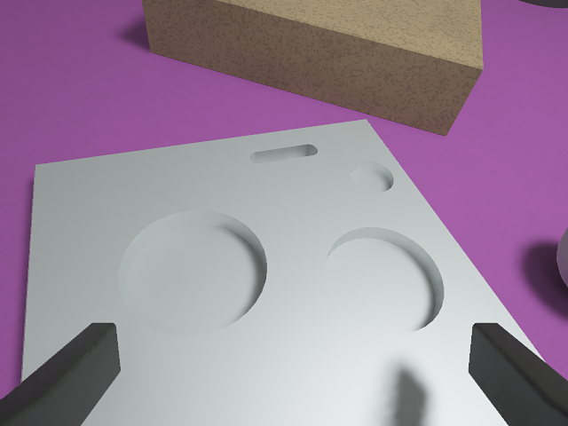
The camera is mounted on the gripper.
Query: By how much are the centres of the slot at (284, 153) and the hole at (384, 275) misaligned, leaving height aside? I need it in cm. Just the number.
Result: 7
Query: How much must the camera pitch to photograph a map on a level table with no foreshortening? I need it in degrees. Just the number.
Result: 40
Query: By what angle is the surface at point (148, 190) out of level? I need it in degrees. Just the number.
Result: 0
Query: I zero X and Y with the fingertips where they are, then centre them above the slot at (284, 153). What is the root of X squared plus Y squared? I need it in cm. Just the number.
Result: 10
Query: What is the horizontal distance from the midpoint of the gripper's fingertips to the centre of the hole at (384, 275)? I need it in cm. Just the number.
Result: 5
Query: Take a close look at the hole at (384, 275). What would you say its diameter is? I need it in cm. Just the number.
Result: 4
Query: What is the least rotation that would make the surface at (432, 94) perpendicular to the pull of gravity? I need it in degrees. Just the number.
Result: 90
